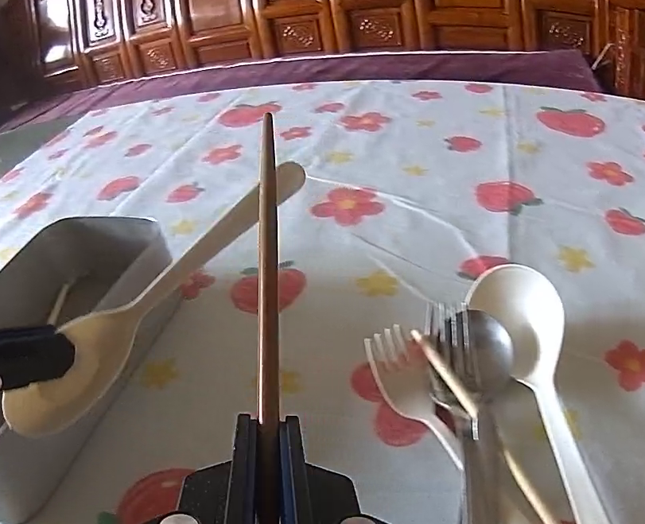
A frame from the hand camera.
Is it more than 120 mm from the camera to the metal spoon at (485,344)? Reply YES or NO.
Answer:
YES
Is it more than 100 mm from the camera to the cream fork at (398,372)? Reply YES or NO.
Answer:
YES
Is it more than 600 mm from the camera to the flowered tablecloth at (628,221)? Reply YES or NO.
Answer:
NO
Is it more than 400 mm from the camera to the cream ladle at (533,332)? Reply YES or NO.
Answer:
NO
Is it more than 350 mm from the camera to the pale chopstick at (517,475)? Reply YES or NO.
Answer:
NO
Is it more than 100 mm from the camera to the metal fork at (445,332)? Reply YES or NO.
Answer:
YES
